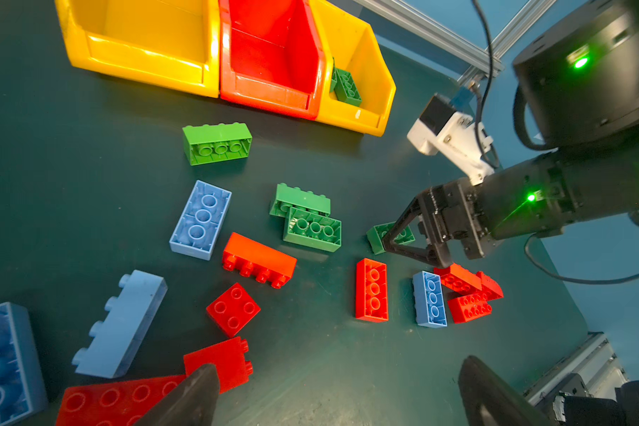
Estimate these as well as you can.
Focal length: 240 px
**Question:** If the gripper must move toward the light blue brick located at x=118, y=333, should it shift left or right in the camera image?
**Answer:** left

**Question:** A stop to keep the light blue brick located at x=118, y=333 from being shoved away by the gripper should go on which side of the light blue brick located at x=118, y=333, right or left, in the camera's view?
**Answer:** left

